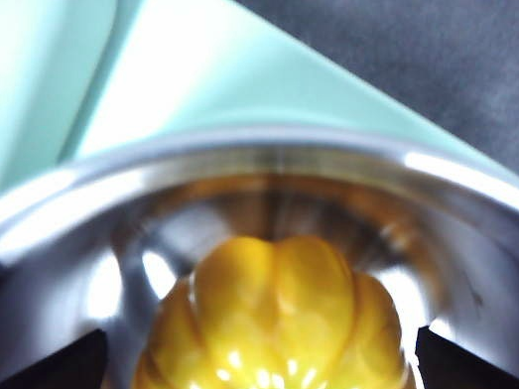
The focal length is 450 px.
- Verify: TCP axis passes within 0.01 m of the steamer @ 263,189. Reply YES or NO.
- NO
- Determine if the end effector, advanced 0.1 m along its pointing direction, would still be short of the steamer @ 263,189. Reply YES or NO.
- NO
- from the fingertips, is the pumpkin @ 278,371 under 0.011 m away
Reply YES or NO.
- NO
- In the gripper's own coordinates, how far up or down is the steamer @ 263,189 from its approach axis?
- 0.029 m up
